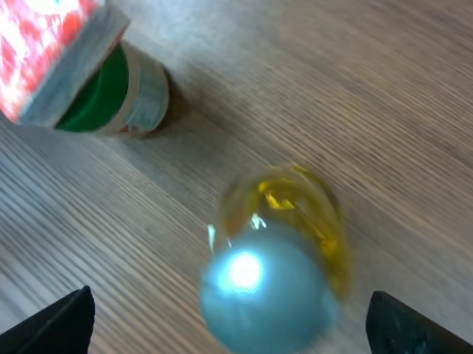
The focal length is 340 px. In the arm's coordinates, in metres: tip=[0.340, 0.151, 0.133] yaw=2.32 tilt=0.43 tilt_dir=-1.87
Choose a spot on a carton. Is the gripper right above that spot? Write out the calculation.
Carton: pixel (33, 54)
Spot straight below the gripper: (277, 222)
Offset right in the image ≈ -0.102 m
Offset up in the image ≈ 0.090 m
Image right, in the arm's axes = (cos(yaw), sin(yaw)) = (cos(2.32), sin(2.32)) = (-0.681, 0.732)
Image up, in the arm's axes = (-sin(yaw), cos(yaw)) = (-0.732, -0.681)
Move = offset right * image right + offset up * image up = -0.102 * (-0.681, 0.732) + 0.090 * (-0.732, -0.681) = (0.004, -0.136) m
Goal = tip + move = (0.340, 0.151) + (0.004, -0.136) = (0.344, 0.015) m
Length of the move = sqrt(0.004^2 + (-0.136)^2) = 0.136 m
Lined up (within 0.02 m)? 0.136 >= 0.02, so no
